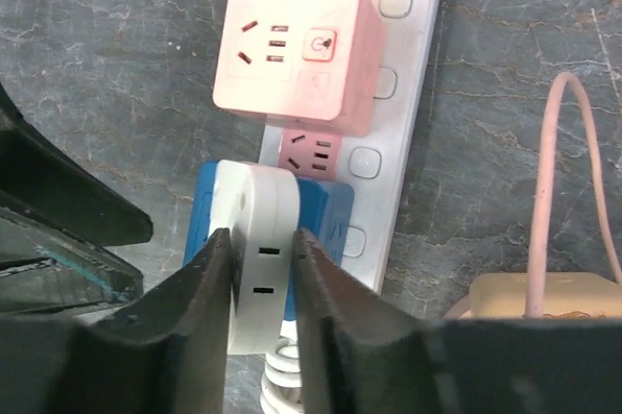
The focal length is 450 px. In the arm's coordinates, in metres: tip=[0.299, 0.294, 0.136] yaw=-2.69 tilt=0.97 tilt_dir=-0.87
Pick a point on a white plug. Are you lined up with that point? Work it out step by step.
White plug: pixel (255, 205)
Going straight down, the gripper lands at: (262, 236)
Error right in the image ≈ 0.003 m
Error up in the image ≈ 0.009 m
Image right, in the arm's axes = (cos(yaw), sin(yaw)) = (cos(-2.69), sin(-2.69)) = (-0.900, -0.436)
Image up, in the arm's axes = (-sin(yaw), cos(yaw)) = (0.436, -0.900)
Move = error right × image right + error up × image up = 0.003 × (-0.900, -0.436) + 0.009 × (0.436, -0.900) = (0.001, -0.009) m
Goal = tip + move = (0.299, 0.294) + (0.001, -0.009) = (0.300, 0.285) m
Distance to move = √(0.001² + (-0.009)²) = 0.009 m
Lined up (within 0.02 m)? 0.009 < 0.02, so yes
